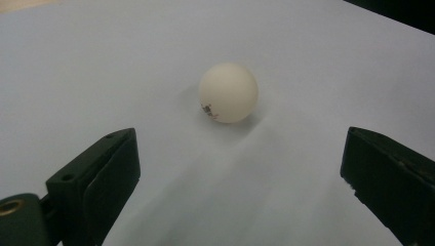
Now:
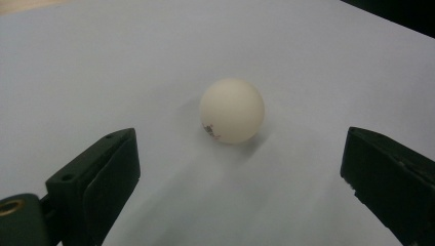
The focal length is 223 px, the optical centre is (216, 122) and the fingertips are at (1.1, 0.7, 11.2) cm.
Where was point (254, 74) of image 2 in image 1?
[250, 63]
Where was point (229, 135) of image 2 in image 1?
[226, 114]
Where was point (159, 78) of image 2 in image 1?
[159, 68]
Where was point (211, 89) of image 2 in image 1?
[209, 73]
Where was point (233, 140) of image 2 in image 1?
[230, 120]
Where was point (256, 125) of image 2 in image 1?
[251, 105]
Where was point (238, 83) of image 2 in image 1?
[234, 67]
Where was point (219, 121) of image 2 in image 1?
[217, 102]
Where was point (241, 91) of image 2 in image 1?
[237, 75]
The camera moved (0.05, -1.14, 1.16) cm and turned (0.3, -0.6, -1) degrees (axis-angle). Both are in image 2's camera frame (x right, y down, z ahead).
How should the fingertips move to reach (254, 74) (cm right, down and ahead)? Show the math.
Same point in image 1: (250, 63)
Lens distortion: small
With the camera's turn undone = (250, 63) rotated by (-0.3, 0.6, 1) degrees = (253, 65)
Shift in y = 65 - 74 = -9 px, too small to triangulate
Estimated depth ~ 19.4 cm
Right of the camera = (x - centre x) * depth / focal length = (254 - 216) * 19.4 / 223 = 3.3 cm
Down from the camera = (y - centre y) * depth / focal length = (74 - 122) * 19.4 / 223 = -4.2 cm
Offset = (right, down, depth) - fingertips = (3.3, -4.2, 19.4) - (1.1, 0.7, 11.2) = (2.2, -4.9, 8.2) cm
Would closing now pinch that exact spot? no
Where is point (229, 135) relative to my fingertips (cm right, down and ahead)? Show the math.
Same point in image 1: (226, 114)
Lens distortion: small
With the camera's turn undone = (226, 114) rotated by (-0.3, 0.6, 1) degrees = (228, 115)
Shift in y = 115 - 135 = -20 px
Pixels from centre = 115 - 122 = -7 px
Depth = (focal length * move down - pixels from centre * move ahead) / shift = (223 * (-1.14) - (-7) * 1.16) / (-20) = (-254.22 - (-8.12)) / (-20) = -246.1 / (-20) = 12.3 cm
Right of the camera = (x - centre x) * depth / focal length = (229 - 216) * 12.3 / 223 = 0.7 cm
Down from the camera = (y - centre y) * depth / focal length = (135 - 122) * 12.3 / 223 = 0.7 cm
Offset = (right, down, depth) - fingertips = (0.7, 0.7, 12.3) - (1.1, 0.7, 11.2) = (-0.4, 0.0, 1.1) cm
Would closing now pinch that exact spot? maybe
